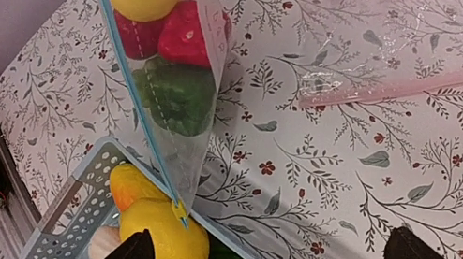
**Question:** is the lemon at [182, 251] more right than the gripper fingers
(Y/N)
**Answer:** N

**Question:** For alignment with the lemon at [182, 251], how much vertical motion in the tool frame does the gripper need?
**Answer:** down: 130mm

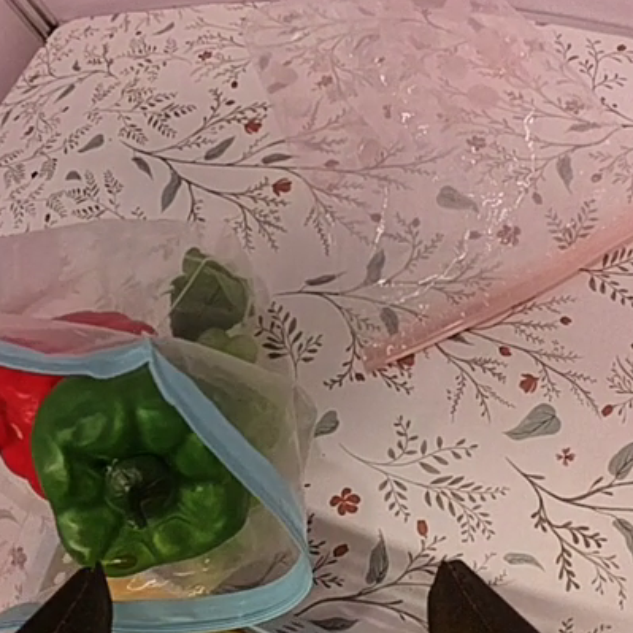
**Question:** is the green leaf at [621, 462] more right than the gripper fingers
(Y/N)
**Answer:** Y

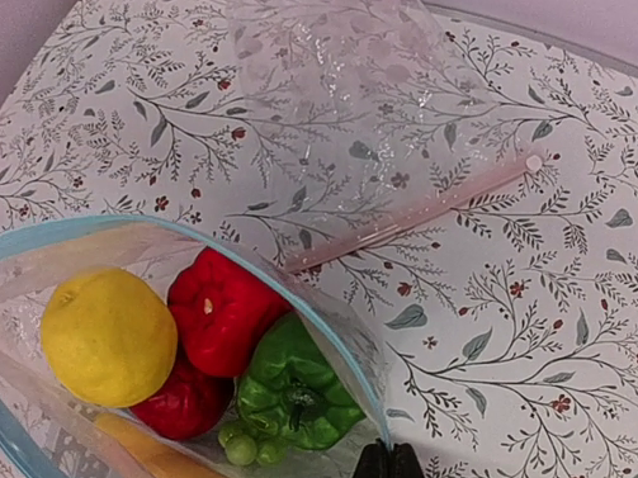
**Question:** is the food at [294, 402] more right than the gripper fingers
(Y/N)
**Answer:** N

